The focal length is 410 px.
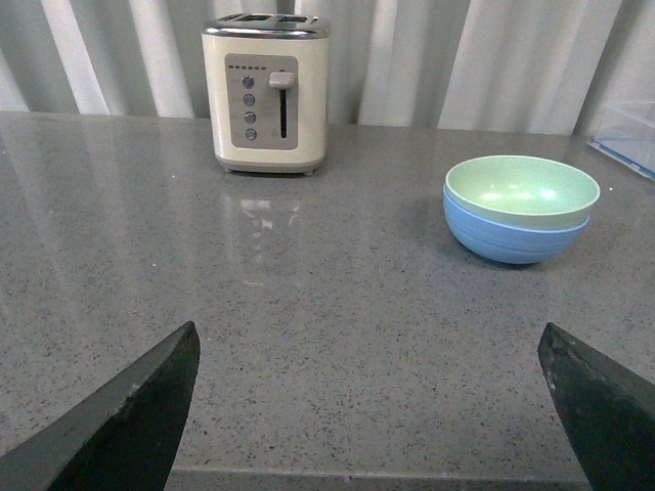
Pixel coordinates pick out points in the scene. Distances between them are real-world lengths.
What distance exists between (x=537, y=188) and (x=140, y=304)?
1.317 feet

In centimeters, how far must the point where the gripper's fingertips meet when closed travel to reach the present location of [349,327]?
21.7

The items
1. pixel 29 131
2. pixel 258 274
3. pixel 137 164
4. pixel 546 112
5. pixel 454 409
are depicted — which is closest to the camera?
pixel 454 409

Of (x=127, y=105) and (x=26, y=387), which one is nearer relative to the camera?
(x=26, y=387)

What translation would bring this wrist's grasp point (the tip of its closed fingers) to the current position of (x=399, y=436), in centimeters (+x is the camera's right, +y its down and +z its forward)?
(3.4, 8.8, 13.8)

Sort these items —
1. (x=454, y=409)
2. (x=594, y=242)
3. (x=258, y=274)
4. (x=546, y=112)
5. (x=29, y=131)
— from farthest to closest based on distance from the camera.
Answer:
1. (x=546, y=112)
2. (x=29, y=131)
3. (x=594, y=242)
4. (x=258, y=274)
5. (x=454, y=409)

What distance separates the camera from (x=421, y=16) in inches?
27.16

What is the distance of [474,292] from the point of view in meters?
0.36

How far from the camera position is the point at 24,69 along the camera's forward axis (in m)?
0.76

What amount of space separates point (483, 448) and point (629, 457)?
0.18m

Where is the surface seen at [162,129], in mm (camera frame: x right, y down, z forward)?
(-296, -219, 729)

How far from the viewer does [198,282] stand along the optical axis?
1.167 feet

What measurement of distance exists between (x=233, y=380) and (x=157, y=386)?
20.2cm

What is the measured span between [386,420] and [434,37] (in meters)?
0.69

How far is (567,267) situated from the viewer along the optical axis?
396mm

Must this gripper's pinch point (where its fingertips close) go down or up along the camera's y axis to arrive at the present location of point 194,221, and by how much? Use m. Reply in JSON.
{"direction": "up", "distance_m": 0.054}

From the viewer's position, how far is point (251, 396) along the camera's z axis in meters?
0.26

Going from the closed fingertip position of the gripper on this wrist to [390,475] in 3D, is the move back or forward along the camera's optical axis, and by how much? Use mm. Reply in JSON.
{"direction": "forward", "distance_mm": 119}

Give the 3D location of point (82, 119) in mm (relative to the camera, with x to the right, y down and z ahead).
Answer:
(-463, -250, 765)

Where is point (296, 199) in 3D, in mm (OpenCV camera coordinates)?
(-38, -63, 500)

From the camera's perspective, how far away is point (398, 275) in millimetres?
374

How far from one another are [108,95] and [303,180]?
0.48 meters

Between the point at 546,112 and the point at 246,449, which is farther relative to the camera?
the point at 546,112

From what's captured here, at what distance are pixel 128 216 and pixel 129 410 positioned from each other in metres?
0.43

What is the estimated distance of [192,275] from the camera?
36.4 cm

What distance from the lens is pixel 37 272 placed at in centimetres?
35.9
